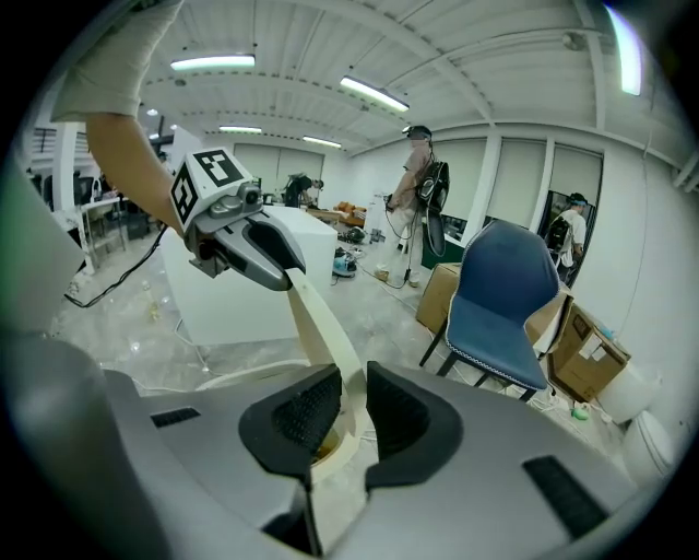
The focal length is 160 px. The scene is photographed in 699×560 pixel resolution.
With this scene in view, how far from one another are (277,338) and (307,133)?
602.0 cm

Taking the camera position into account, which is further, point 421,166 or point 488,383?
point 421,166

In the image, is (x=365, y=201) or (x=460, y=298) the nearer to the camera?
(x=460, y=298)

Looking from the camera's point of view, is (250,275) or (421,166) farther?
(421,166)

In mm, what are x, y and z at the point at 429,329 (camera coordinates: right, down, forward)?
(575, 346, 1164)

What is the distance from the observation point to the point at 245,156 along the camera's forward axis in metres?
4.587

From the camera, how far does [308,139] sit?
13.266ft

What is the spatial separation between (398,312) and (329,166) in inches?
259.15

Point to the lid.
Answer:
(322, 329)

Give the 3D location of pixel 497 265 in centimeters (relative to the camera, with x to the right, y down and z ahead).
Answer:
(62.7, -8.1, 58.7)

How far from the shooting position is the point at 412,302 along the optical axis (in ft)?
4.982

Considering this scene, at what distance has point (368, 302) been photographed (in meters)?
1.395

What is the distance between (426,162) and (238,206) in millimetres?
1681

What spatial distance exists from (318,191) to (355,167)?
68.93 inches

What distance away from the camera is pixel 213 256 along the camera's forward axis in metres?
0.177

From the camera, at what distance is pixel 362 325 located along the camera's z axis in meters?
1.107

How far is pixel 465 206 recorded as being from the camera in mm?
2640

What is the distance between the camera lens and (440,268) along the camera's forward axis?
1049 mm
